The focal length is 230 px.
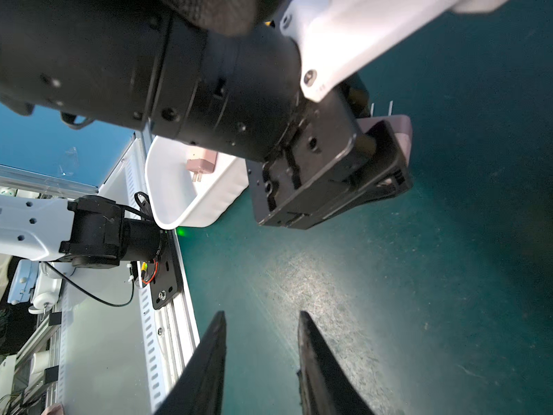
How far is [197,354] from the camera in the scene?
0.257 ft

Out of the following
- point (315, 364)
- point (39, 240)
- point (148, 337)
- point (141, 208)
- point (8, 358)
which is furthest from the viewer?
point (8, 358)

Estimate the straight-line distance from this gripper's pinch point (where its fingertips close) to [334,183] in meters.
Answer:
0.065

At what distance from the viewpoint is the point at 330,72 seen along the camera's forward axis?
0.091 metres

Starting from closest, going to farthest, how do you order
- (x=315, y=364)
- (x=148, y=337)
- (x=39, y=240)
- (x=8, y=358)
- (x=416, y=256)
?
(x=315, y=364) < (x=416, y=256) < (x=39, y=240) < (x=148, y=337) < (x=8, y=358)

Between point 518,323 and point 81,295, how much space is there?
75.7 centimetres

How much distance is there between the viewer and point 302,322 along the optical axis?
96 mm

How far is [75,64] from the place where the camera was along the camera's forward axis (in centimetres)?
7.1

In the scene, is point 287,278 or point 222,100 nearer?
point 222,100

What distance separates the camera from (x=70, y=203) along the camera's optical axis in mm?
280

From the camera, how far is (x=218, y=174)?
25.0cm

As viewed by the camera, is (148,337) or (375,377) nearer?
(375,377)

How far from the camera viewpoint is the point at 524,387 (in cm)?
16.2

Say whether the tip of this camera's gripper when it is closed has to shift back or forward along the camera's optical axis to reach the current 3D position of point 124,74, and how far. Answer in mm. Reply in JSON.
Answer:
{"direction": "back", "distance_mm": 19}

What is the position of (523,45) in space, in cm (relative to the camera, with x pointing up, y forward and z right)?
(11.5, 19.0, 18.7)

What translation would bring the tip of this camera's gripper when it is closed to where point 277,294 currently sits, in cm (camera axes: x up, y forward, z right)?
(-4.2, 16.5, 0.3)

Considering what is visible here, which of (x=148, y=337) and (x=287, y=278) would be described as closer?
(x=287, y=278)

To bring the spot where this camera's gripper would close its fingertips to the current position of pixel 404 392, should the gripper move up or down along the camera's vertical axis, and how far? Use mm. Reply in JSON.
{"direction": "down", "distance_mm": 83}

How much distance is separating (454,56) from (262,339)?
0.312m

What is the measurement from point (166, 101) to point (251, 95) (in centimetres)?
3.5

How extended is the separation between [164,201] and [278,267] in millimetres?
196

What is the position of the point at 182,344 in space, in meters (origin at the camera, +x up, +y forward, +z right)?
(-0.180, 0.326, -0.135)

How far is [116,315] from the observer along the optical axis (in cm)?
43.6

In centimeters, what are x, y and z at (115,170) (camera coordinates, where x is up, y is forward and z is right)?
(9.3, 57.9, -42.9)

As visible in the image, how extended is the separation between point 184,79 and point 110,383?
0.536 m

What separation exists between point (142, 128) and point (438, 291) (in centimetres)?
22.3

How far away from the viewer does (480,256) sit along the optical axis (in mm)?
182
